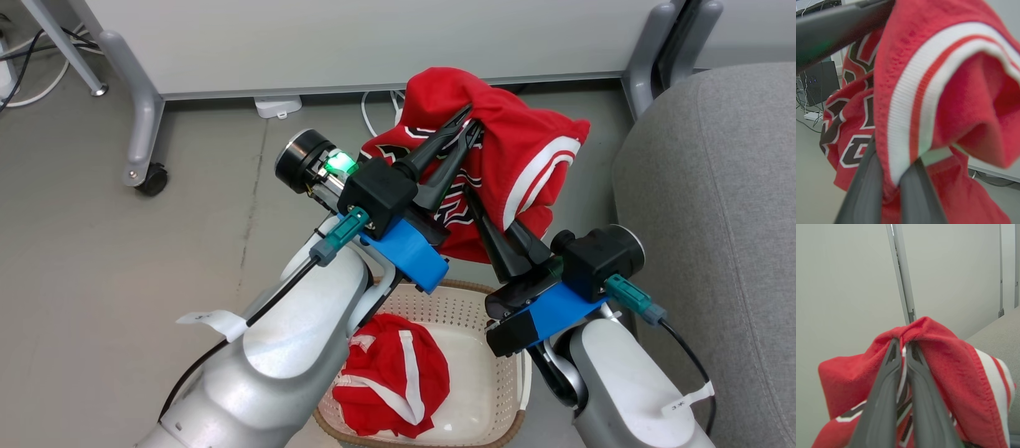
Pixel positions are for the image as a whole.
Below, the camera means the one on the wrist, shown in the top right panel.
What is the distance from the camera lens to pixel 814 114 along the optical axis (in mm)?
1405

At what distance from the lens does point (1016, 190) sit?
26.40 inches

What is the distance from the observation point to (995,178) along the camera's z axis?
0.721m

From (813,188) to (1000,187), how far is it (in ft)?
2.817

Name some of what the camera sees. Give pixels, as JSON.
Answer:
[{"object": "jersey", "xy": [944, 93]}]

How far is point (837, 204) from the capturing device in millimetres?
608

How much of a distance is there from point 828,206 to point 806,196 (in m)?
0.134

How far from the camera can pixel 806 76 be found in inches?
61.03

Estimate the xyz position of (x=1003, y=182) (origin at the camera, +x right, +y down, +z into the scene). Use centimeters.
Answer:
(42.1, 31.3, 70.4)

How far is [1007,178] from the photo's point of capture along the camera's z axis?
2.138 feet

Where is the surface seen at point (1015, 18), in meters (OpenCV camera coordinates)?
(0.308, -0.269, 0.450)

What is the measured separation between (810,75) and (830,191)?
1401mm

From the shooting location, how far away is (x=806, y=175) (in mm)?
759

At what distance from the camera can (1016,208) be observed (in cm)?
59.9

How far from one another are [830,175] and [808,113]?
954 millimetres
